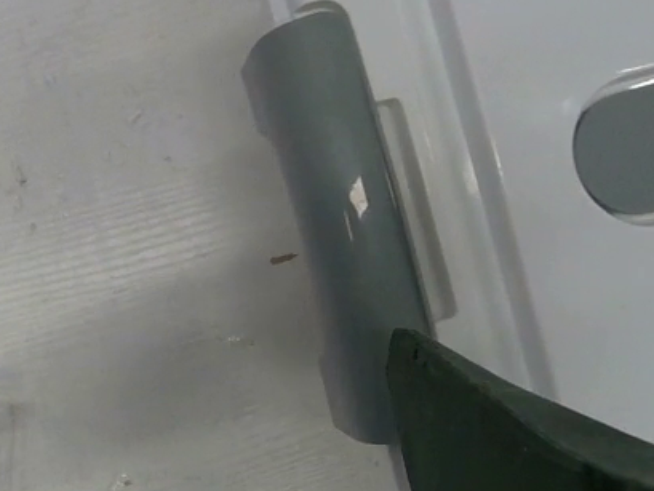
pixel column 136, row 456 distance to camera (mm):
302
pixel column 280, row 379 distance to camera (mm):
317
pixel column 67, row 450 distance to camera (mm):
296
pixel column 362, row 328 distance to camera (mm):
165
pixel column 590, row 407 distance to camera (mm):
177
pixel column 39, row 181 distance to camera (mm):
299
